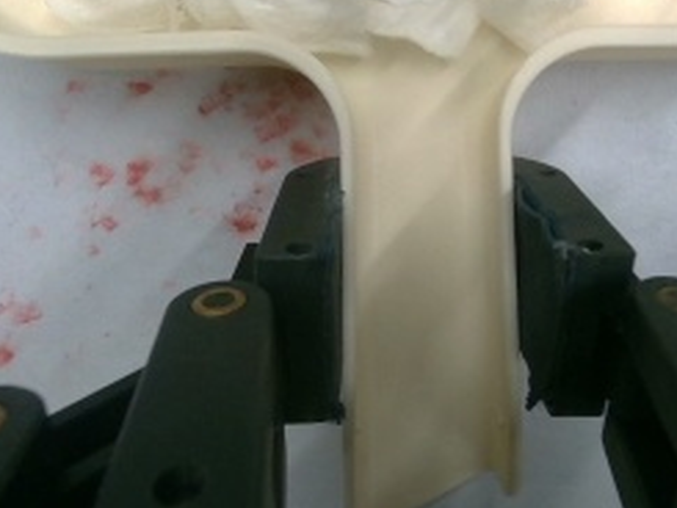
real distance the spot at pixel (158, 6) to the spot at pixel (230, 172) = 1.2 inches
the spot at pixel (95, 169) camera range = 4.5 inches
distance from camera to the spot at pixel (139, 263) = 4.5 inches
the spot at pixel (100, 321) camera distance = 4.6 inches
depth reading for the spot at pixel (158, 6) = 3.7 inches
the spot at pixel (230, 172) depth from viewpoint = 4.4 inches
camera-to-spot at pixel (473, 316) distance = 3.8 inches
